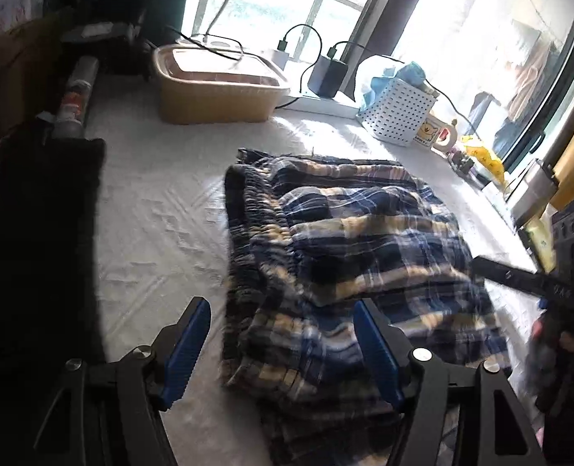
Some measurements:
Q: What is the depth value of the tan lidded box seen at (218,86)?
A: Approx. 22.4 centimeters.
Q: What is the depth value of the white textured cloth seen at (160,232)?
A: Approx. 16.0 centimeters.
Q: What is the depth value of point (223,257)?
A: Approx. 16.6 centimeters.
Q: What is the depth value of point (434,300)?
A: Approx. 15.0 centimeters.
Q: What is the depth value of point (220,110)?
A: Approx. 25.5 centimeters.
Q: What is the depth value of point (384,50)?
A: Approx. 39.2 centimeters.
